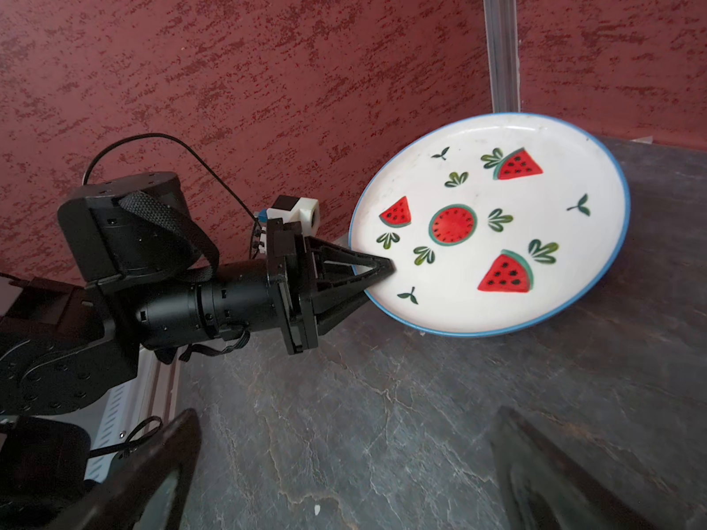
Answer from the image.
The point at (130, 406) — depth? 0.428 metres
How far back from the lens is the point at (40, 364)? 0.170 metres
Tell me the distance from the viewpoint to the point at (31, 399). 0.173 metres
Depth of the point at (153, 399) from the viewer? 0.422 metres
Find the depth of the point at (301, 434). 0.308 metres
